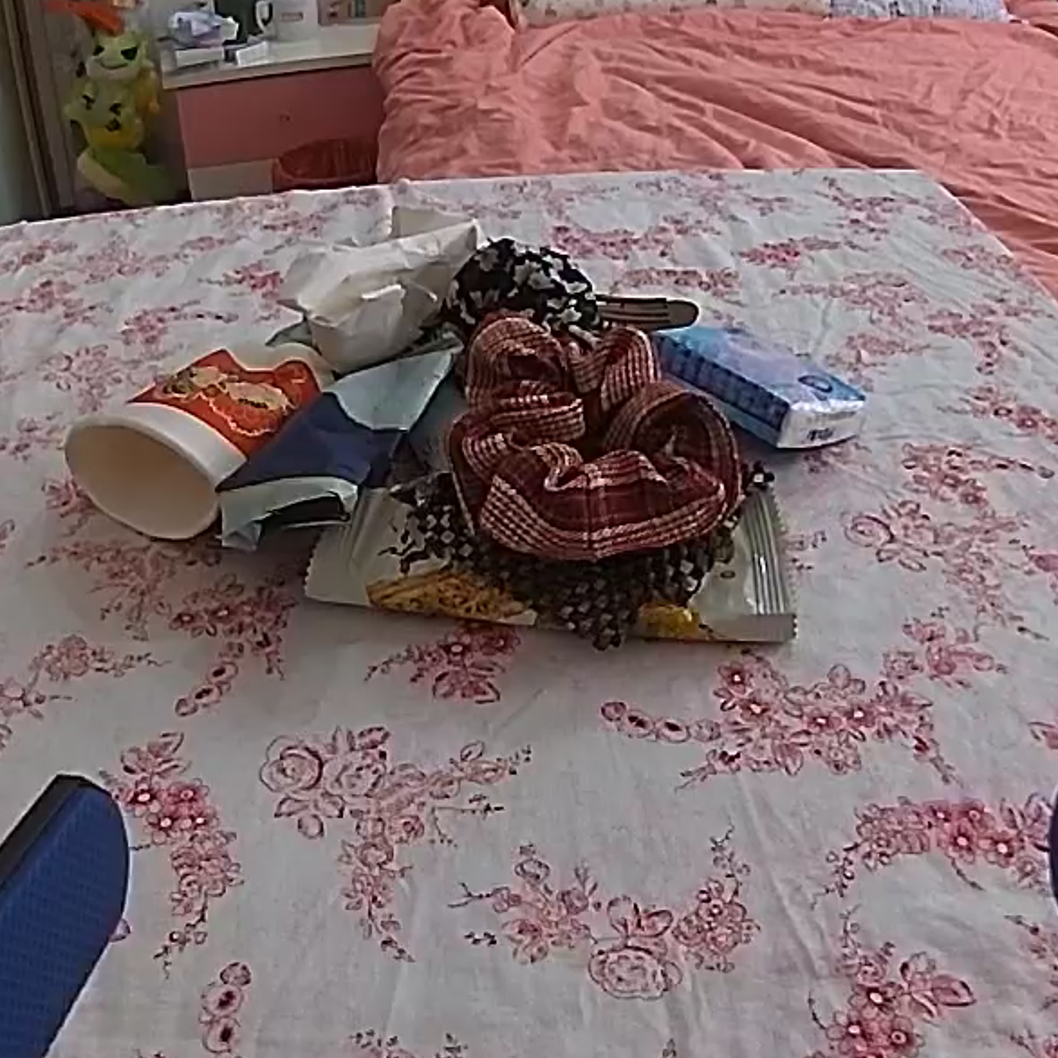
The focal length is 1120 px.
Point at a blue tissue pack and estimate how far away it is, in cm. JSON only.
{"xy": [762, 385], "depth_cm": 39.5}
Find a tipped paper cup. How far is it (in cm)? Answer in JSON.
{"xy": [185, 445], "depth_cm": 33.8}
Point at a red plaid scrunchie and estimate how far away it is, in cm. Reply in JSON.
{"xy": [591, 436], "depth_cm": 34.2}
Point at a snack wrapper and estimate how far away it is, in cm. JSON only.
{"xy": [744, 598], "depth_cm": 33.0}
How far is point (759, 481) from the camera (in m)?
0.356
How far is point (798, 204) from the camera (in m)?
0.616
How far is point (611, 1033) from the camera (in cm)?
22.6
